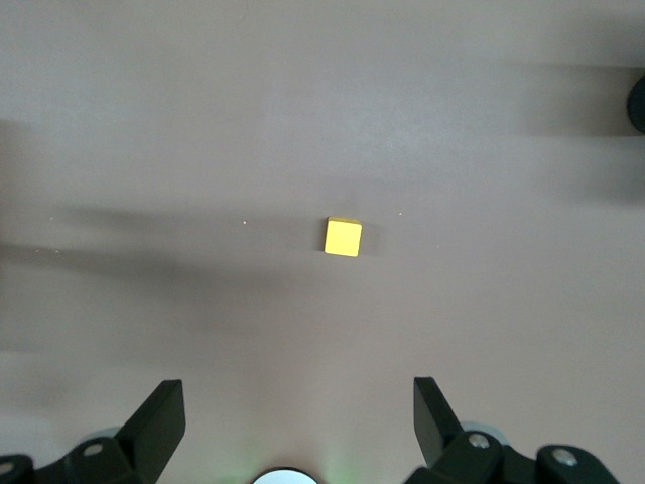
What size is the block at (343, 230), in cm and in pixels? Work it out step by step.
Real size ~ 5.6 cm
Edge pixels: (340, 256), (345, 217)
Apparent size = sqrt((345 - 340)**2 + (256 - 217)**2) = 39 px
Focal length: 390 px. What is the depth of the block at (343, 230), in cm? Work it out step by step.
Depth = focal length * real size / apparent size = 390 * 5.6 / 39 = 56.0 cm
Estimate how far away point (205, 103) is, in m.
0.579
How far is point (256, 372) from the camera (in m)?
0.672
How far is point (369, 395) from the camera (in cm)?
67.7
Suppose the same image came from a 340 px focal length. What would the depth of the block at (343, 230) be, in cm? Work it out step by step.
Depth = focal length * real size / apparent size = 340 * 5.6 / 39 = 48.8 cm
